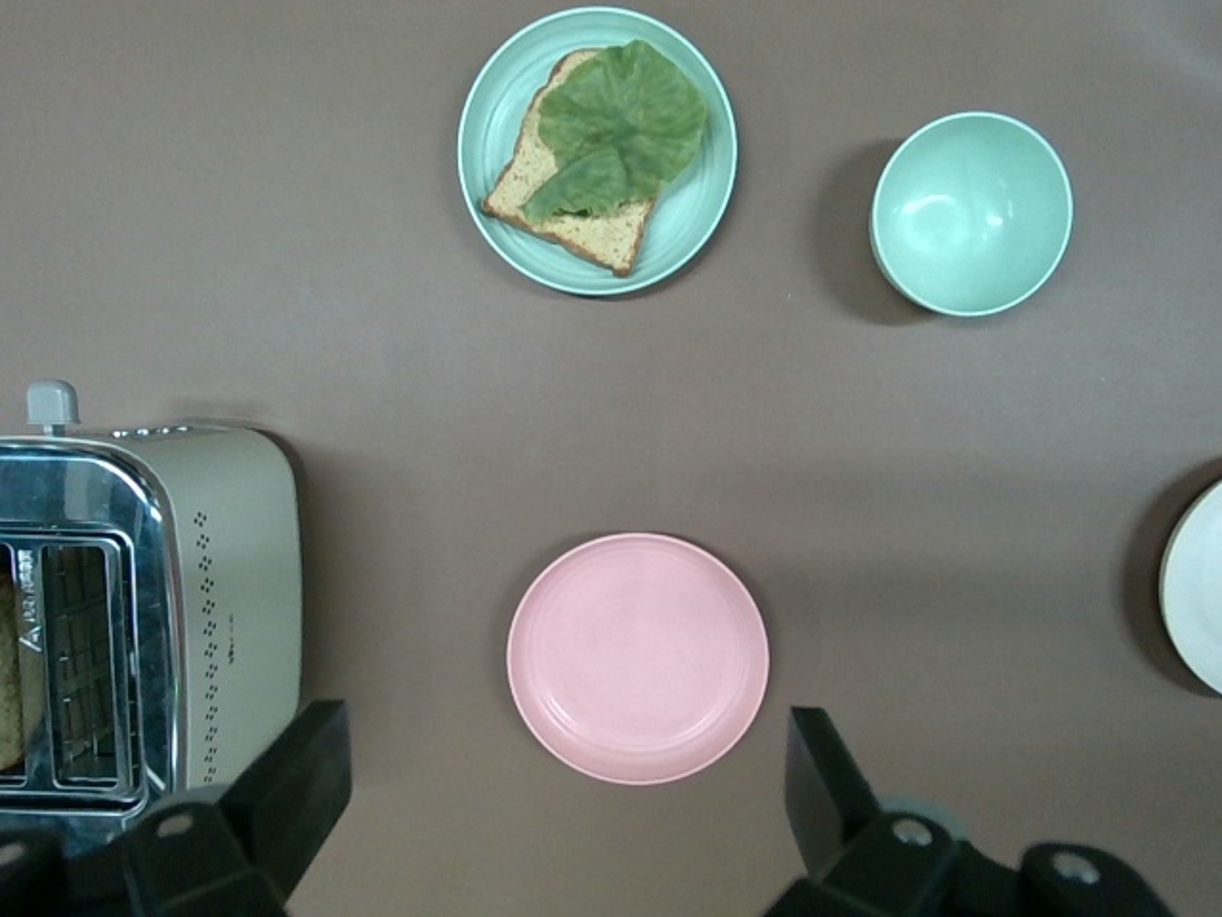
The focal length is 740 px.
Does the width of the pale pink plate at (x=638, y=640) exceed 40 cm?
[1] No
[2] Yes
Answer: 1
The pale pink plate at (x=638, y=640) — depth?
[1] 58.0 cm
[2] 117.9 cm
[3] 239.8 cm
Answer: 1
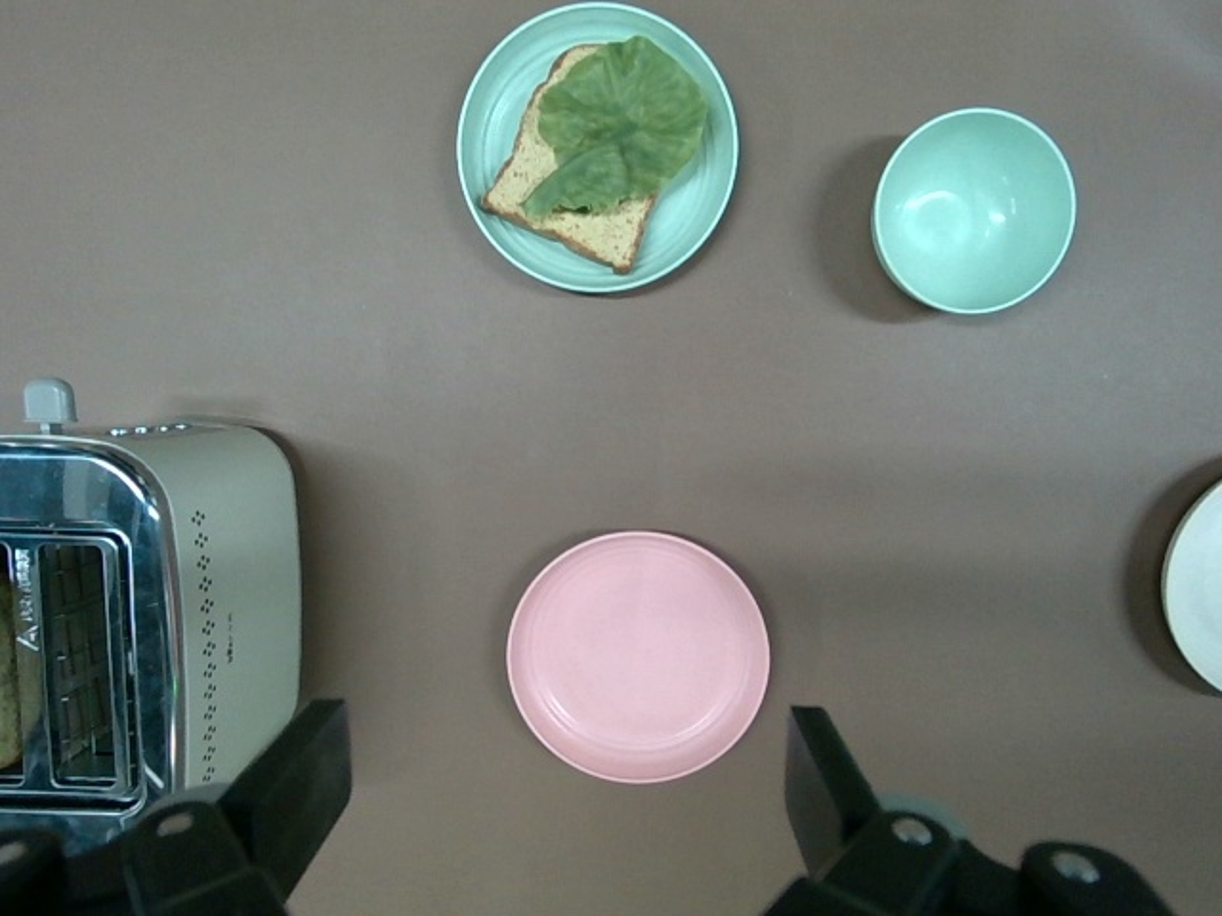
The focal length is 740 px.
The pale pink plate at (x=638, y=638) — depth?
[1] 114.1 cm
[2] 57.8 cm
Answer: 2
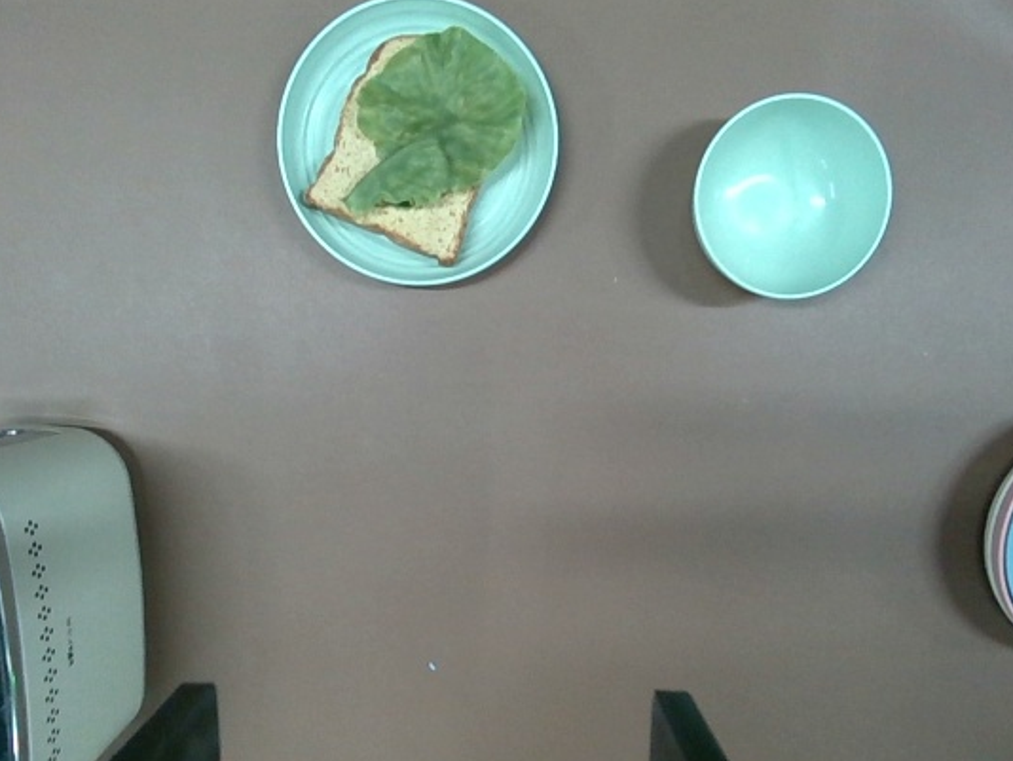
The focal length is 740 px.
The light blue plate at (x=516, y=192) — depth?
[1] 53.7 cm
[2] 35.6 cm
Answer: 1
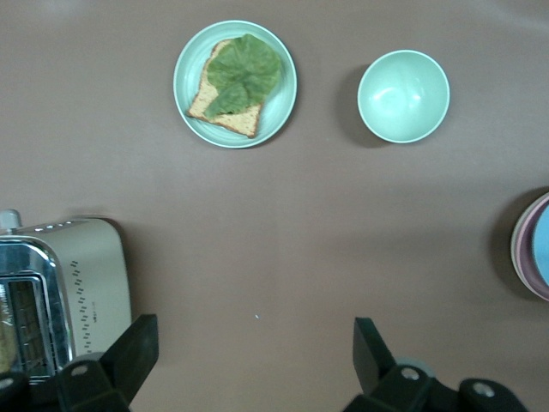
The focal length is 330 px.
The light blue plate at (x=280, y=100) — depth?
[1] 87.5 cm
[2] 140.4 cm
[3] 225.3 cm
[4] 54.5 cm
Answer: 4
